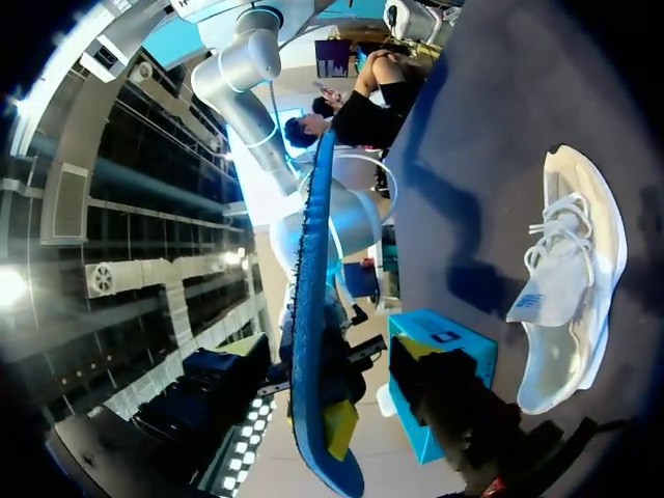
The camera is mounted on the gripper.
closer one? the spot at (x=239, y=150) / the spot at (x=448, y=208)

spot at (x=448, y=208)

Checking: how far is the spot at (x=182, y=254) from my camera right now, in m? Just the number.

4.56

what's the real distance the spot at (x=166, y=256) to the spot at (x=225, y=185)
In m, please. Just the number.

3.06

